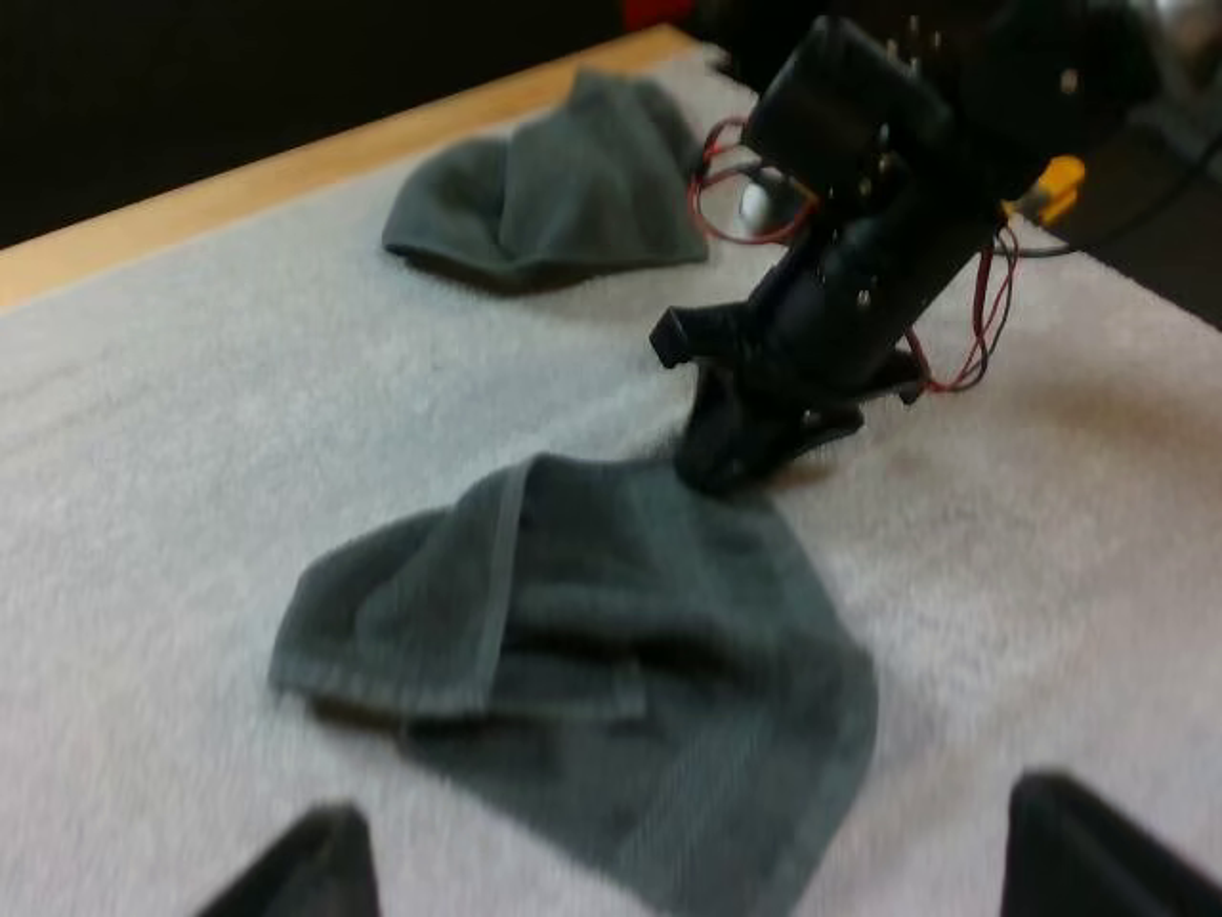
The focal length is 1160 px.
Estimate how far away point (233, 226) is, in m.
0.647
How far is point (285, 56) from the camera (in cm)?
91.5
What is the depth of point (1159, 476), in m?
0.569
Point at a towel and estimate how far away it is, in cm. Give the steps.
Position in the image: (600, 644)
Edge pixels: (398, 521), (856, 790)
Size in the image = √((856 − 398)² + (790 − 521)²) = 531 px
Physical size ≈ 22.6 cm
Distance from the camera = focal length × physical size ÷ size in the image = 1160 × 22.6 ÷ 531 = 49.4 cm
